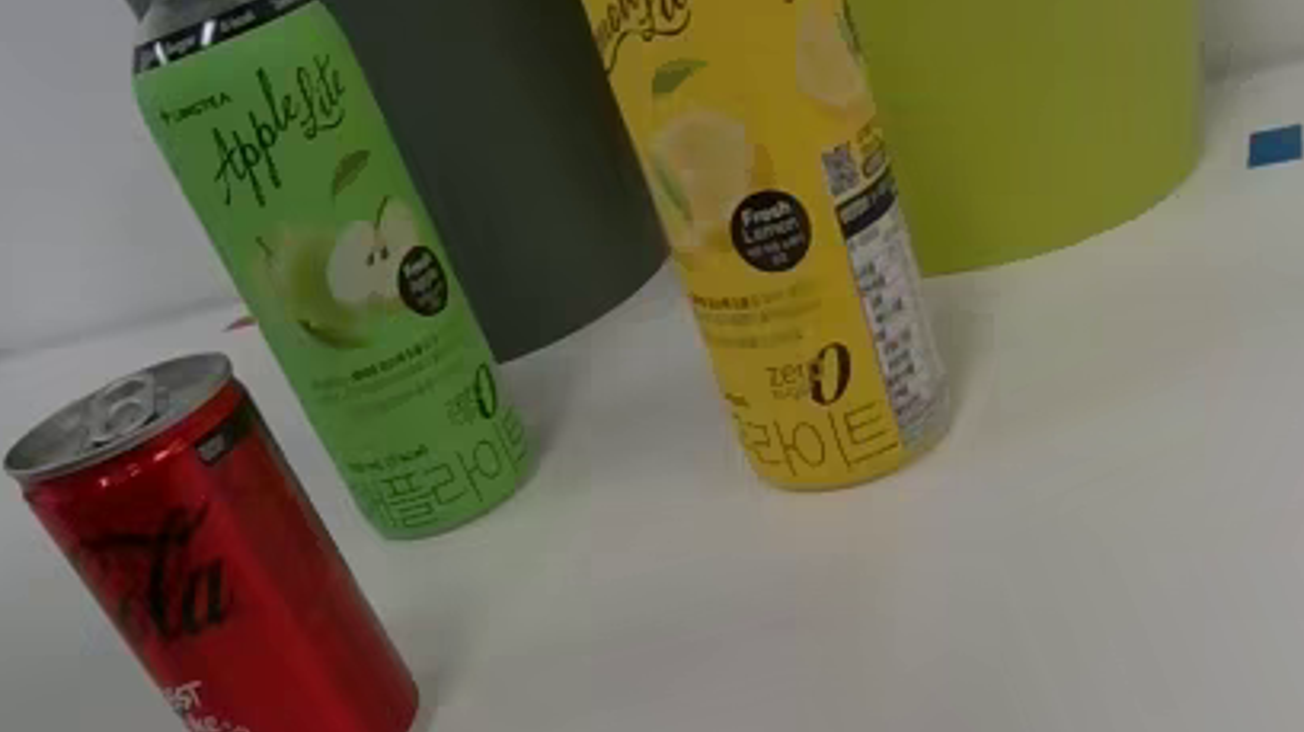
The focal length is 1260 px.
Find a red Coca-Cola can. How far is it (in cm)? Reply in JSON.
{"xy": [218, 586], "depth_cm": 27.7}
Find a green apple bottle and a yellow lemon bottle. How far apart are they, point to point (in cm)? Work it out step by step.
Green apple bottle: pixel (333, 250), depth ≈ 37.0 cm
Yellow lemon bottle: pixel (762, 142), depth ≈ 30.6 cm
Difference in the image plane ≈ 12.6 cm
Depth difference = 37.0 − 30.6 = 6.4 cm
Total distance = √(difference in the image plane² + depth difference²) = √(12.6² + 6.4²) = 14.1 cm
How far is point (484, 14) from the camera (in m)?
0.478
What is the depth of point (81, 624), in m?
0.453
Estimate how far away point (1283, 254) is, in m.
0.397
